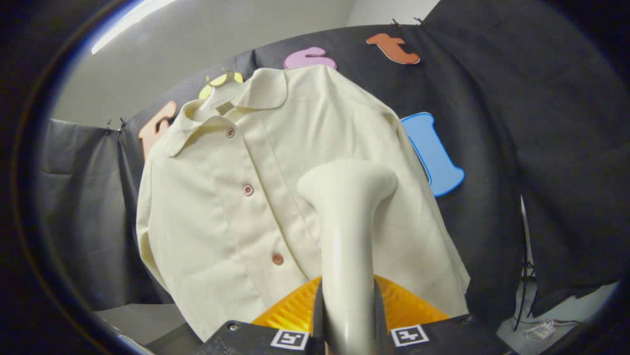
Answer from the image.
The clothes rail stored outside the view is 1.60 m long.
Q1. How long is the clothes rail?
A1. The clothes rail is 1.60 m long.

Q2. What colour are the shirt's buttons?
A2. Reddish brown

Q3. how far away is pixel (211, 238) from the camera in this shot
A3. About 22.9 centimeters

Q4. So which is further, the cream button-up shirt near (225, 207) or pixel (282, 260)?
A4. The cream button-up shirt near (225, 207)

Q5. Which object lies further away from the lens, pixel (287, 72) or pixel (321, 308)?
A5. Pixel (287, 72)

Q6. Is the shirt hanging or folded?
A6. The shirt is hanging.

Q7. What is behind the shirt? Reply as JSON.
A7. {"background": "black fabric curtain"}

